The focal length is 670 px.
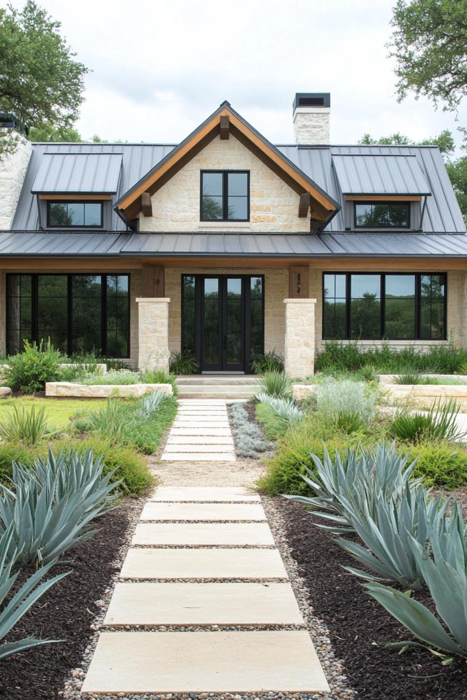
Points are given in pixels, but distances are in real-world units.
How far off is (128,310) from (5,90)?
22.8 ft

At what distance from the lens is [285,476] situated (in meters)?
6.12

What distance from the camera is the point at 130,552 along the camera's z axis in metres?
4.53

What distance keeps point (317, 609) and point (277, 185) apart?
49.4ft

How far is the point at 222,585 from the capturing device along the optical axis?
3.95 m

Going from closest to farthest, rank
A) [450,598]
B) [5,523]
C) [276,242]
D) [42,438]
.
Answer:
[450,598], [5,523], [42,438], [276,242]

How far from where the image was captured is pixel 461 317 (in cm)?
1790

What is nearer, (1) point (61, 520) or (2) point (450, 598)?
(2) point (450, 598)

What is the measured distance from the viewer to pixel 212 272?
17447 mm

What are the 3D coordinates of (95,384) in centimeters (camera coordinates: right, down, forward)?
(-276, 69, 1354)

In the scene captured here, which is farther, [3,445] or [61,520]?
[3,445]

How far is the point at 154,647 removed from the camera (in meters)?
3.13

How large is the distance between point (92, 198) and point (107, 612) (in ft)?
53.0

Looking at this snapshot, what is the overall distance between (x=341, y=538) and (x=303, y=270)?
12.9 m

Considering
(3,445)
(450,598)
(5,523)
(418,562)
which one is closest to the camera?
(450,598)

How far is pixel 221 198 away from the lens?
1774 centimetres

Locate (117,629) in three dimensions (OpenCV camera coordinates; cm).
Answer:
(-57, 137, 335)

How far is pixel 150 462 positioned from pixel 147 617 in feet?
14.9

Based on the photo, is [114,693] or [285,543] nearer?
[114,693]

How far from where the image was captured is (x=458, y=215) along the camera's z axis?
19.2 meters

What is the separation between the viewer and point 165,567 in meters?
4.23

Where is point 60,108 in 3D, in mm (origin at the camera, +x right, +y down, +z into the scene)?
(-4800, -6720, 18558)

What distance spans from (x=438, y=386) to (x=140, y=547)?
31.6 ft
